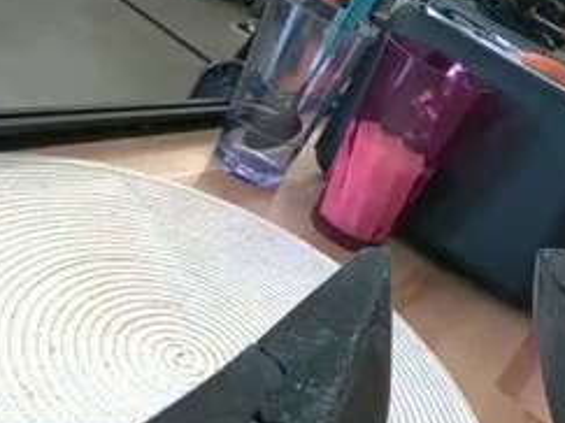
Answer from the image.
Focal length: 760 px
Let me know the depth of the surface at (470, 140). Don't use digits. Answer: Sixty centimetres
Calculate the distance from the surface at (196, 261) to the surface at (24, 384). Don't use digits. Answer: Fifteen centimetres
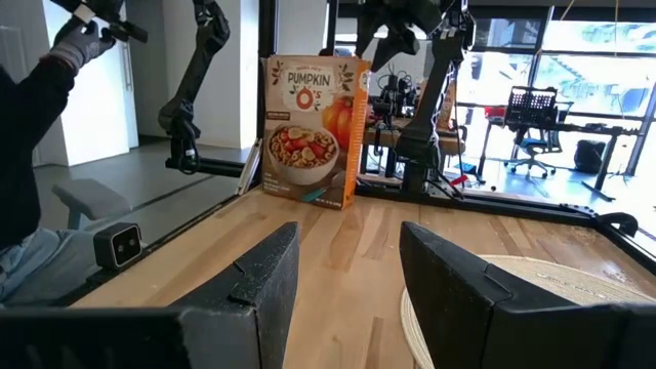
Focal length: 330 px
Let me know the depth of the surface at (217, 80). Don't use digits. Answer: Three hundred eighty-seven centimetres
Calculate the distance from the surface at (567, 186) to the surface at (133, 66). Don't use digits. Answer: Five hundred centimetres
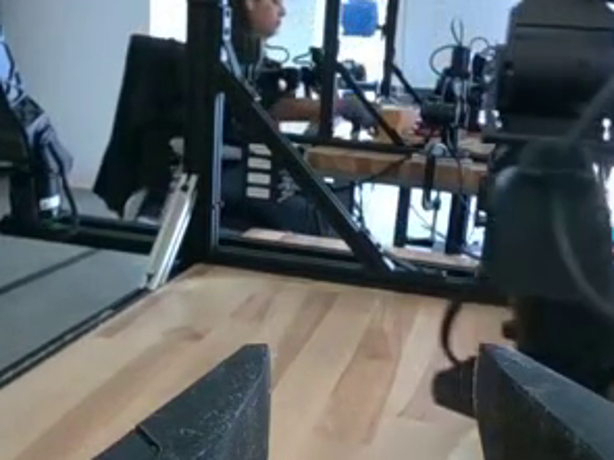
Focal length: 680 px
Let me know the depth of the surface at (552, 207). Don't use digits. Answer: Thirty-one centimetres
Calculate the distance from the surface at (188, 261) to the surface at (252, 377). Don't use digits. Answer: Seventy-four centimetres
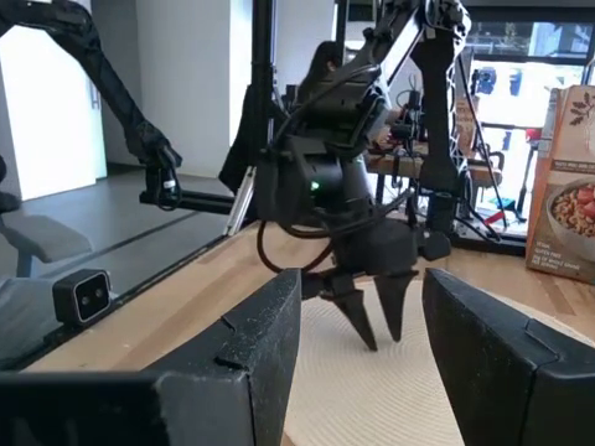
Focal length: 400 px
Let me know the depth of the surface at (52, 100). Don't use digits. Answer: Three hundred sixty centimetres
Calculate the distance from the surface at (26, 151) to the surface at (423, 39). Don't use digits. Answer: Three hundred eighty-one centimetres
